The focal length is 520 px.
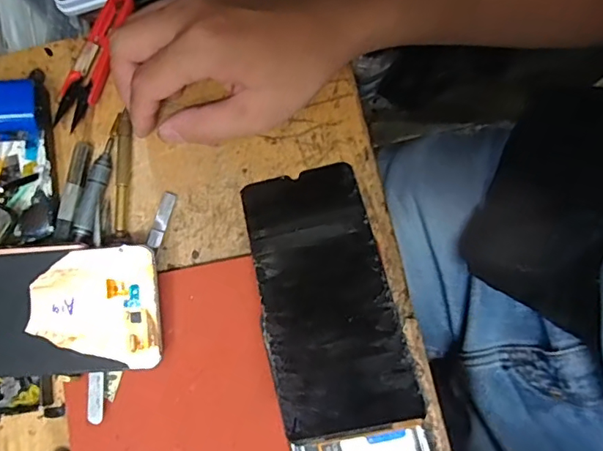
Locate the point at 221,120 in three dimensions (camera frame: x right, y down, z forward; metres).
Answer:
(-0.046, -0.060, 0.293)

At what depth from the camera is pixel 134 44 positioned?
282 millimetres

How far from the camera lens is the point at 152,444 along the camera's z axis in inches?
11.64

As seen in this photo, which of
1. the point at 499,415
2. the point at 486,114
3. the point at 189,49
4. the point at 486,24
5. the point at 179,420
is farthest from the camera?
the point at 486,114

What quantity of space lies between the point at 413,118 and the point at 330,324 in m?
0.693

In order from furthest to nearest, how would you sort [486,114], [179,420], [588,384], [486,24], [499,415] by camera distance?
[486,114] > [499,415] > [588,384] > [486,24] > [179,420]

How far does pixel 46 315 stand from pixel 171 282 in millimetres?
74

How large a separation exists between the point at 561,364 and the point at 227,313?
27.0 centimetres

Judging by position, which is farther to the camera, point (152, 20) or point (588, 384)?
point (588, 384)

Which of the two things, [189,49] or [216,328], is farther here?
[216,328]

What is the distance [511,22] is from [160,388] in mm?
305

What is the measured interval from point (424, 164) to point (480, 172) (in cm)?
4.6

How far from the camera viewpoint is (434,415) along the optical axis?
11.87 inches

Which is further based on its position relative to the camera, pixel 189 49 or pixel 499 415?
pixel 499 415

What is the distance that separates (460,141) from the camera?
0.503m

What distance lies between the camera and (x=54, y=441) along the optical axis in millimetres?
299

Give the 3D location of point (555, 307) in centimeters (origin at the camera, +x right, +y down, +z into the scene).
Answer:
(18.4, 6.0, 41.1)

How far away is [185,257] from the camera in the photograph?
0.316m

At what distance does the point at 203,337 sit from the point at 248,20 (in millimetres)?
181

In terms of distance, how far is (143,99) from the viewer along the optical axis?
11.22 inches

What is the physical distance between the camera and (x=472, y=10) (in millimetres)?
316

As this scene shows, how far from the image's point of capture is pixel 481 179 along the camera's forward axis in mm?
468

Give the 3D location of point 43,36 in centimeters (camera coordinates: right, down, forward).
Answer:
(-22.0, -16.2, 41.7)
